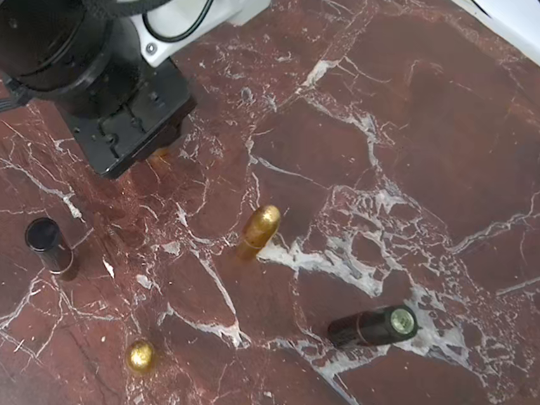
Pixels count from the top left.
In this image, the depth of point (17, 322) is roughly 268 millimeters.
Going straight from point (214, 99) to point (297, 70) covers 82 millimeters.
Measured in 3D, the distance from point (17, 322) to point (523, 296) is 375 millimeters.
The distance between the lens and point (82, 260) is 295 millimeters.
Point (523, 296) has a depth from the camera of 380 millimeters.
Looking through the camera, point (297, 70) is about 404 millimeters away.
